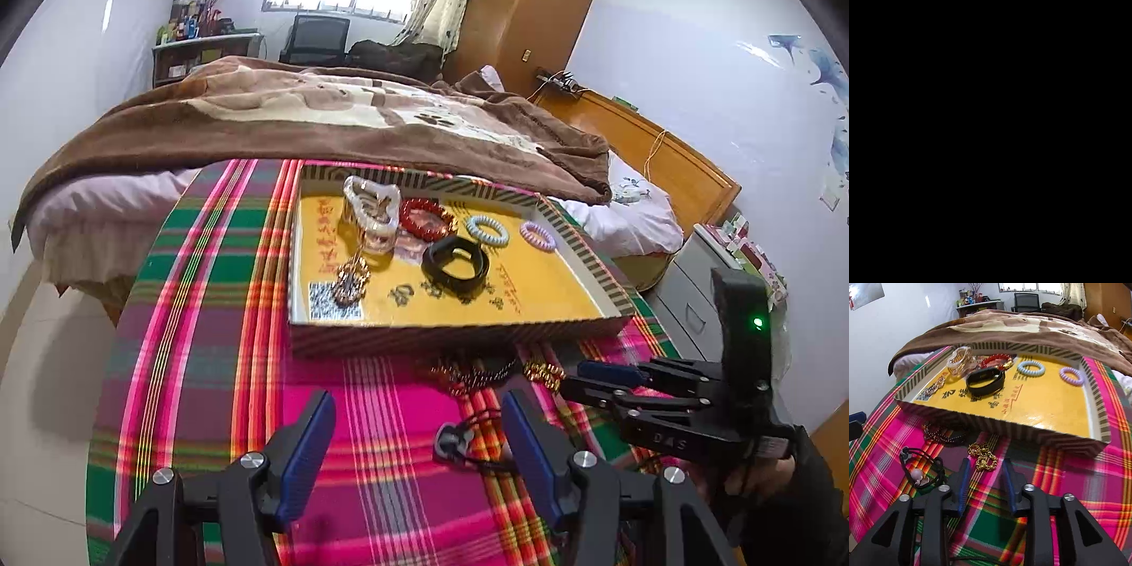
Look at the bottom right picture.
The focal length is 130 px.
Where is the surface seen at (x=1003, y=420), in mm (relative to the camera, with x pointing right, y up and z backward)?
(12, 3, -129)

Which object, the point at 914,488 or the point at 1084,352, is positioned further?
the point at 1084,352

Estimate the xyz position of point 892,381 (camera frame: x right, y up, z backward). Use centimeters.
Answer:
(-104.4, 47.7, -110.0)

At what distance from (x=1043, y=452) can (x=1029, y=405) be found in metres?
0.072

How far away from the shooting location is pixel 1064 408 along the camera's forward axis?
0.559 ft

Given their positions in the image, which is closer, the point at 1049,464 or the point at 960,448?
the point at 1049,464

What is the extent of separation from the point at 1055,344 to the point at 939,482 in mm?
610

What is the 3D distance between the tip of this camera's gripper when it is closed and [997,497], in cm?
3.4

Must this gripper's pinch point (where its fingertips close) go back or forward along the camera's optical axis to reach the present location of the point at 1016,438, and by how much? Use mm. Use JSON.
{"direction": "forward", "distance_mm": 23}

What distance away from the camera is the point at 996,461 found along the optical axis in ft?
0.457

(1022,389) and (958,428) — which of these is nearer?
(958,428)

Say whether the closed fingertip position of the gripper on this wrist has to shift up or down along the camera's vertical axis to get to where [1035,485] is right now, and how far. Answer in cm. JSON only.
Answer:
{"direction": "down", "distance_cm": 1.9}

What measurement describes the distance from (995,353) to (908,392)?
223 millimetres

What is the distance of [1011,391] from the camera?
0.667 feet

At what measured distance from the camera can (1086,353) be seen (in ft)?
1.389

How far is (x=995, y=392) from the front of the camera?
0.670 ft

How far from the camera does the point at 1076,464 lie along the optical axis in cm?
12.4

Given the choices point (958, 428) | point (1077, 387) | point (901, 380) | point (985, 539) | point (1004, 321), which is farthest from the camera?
point (1004, 321)

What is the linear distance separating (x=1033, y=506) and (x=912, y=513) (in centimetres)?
7.2

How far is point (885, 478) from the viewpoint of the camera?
137 millimetres

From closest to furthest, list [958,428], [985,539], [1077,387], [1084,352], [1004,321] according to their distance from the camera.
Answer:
[985,539] → [958,428] → [1077,387] → [1084,352] → [1004,321]

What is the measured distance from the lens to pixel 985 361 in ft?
0.876

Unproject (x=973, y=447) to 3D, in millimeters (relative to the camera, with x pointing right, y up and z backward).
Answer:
(-19, -26, -154)

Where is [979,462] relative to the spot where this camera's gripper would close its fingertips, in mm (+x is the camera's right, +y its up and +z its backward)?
(-8, -1, -13)

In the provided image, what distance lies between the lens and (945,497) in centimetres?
7.0

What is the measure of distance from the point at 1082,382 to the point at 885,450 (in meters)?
0.363

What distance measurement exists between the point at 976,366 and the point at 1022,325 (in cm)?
68.5
